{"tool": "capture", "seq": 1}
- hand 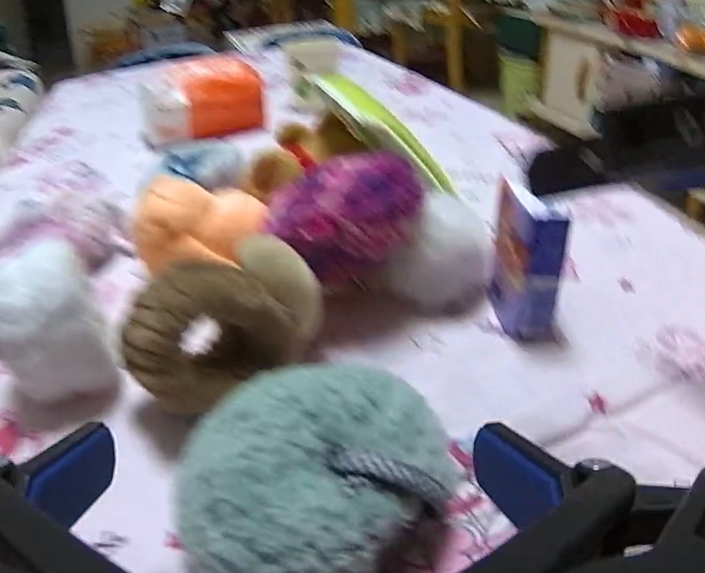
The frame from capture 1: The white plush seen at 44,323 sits 0.206 metres from the camera.
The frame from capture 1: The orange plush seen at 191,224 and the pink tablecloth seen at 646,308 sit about 0.246 metres from each other.
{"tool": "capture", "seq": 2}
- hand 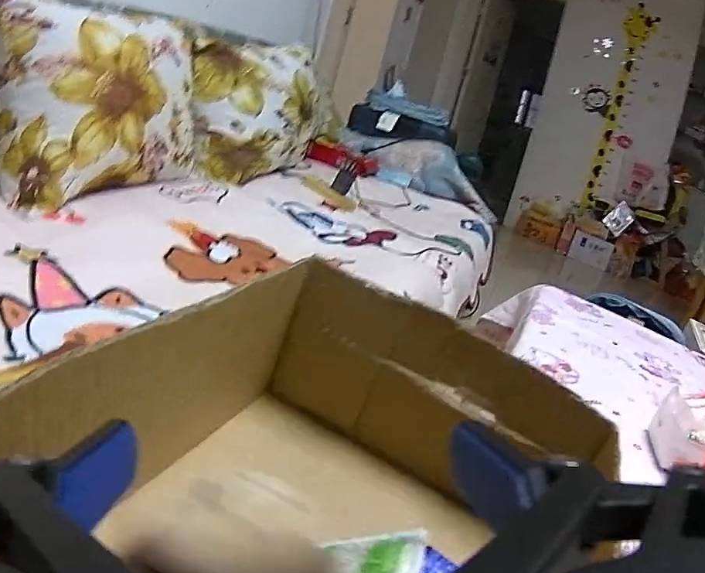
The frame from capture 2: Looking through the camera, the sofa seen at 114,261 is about 0.716 metres away.
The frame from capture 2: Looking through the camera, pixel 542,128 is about 3.763 metres away.
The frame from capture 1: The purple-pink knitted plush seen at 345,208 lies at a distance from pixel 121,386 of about 0.129 metres.
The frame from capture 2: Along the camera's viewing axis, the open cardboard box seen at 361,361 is 0.313 metres out.
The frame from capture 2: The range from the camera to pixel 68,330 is 0.540 metres.
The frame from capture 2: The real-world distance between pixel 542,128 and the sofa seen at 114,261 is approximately 3.616 metres.
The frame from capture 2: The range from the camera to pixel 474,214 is 1.715 metres.
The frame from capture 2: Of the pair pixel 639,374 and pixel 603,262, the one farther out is pixel 603,262.
